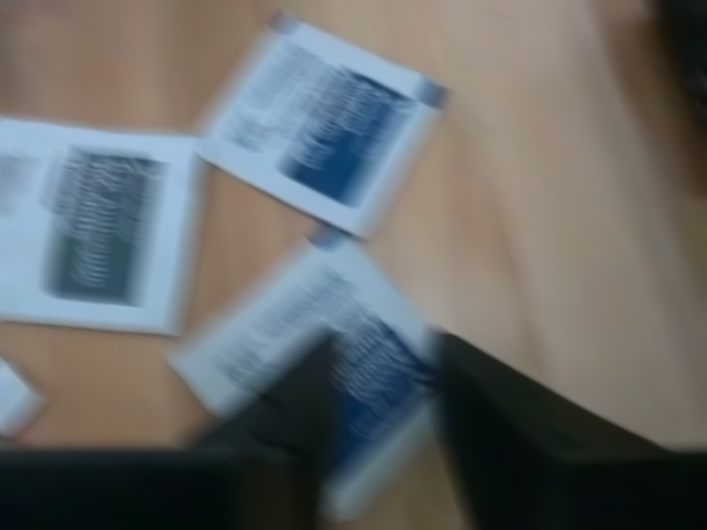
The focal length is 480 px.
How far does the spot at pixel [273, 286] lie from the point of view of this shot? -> 11.4 cm.
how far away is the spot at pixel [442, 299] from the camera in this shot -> 11.6 cm.
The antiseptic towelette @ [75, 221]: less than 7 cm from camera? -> No.
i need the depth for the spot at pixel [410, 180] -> 12.4 cm.
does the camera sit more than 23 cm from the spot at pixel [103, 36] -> No.
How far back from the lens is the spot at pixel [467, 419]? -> 8.0 cm.
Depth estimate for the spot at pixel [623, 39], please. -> 14.2 cm.
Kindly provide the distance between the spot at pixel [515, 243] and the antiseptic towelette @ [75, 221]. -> 10.9 cm.
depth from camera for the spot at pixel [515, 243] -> 12.2 cm.
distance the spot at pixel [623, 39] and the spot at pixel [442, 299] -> 9.9 cm.
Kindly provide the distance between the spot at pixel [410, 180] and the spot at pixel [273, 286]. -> 4.5 cm.
